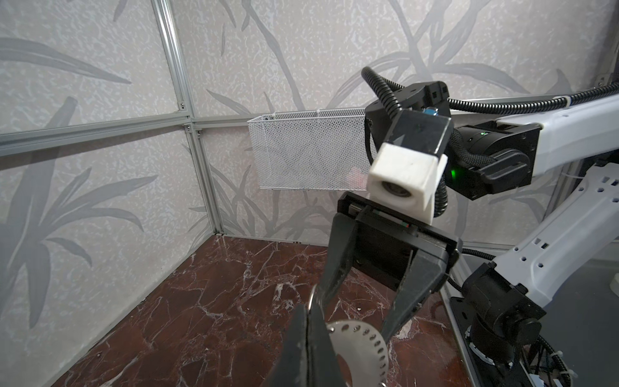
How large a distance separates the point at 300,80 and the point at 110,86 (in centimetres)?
44.9

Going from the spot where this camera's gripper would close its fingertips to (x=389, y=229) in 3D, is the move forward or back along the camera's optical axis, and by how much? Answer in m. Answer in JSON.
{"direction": "forward", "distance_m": 0.079}

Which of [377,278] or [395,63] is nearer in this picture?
[377,278]

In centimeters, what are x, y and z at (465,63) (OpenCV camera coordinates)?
(36.1, -27.9, 50.0)

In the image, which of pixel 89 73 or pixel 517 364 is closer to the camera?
pixel 517 364

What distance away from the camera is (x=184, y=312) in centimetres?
50.5

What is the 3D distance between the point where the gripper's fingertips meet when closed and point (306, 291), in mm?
473

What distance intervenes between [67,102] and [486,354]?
0.879 meters

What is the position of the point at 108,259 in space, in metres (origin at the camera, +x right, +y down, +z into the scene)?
(-0.469, 0.146, 0.508)

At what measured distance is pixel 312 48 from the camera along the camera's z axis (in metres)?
0.562

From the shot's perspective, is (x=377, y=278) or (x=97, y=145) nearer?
(x=377, y=278)

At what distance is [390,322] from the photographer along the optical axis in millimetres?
139

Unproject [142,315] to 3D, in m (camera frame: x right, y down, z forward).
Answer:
(-0.386, 0.266, 0.504)

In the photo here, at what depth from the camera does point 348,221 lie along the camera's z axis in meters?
0.182

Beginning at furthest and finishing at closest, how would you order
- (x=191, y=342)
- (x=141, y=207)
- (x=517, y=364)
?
(x=141, y=207) > (x=191, y=342) > (x=517, y=364)

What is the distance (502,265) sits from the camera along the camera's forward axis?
0.330m

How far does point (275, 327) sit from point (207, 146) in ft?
1.875

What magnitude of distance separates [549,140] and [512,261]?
18.8 centimetres

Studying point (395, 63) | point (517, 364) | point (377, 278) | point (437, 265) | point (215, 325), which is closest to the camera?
point (437, 265)

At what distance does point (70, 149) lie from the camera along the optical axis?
439mm

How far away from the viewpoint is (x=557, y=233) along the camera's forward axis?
11.73 inches

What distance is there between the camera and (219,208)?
2.723 ft

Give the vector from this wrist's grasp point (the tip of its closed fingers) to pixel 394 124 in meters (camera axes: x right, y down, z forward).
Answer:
(0.051, -0.088, 0.033)

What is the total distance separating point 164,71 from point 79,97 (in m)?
0.236

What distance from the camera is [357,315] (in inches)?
18.29

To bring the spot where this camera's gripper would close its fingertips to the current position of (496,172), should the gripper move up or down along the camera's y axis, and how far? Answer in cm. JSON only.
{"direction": "up", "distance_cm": 6.9}

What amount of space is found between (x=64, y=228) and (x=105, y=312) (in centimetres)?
20.5
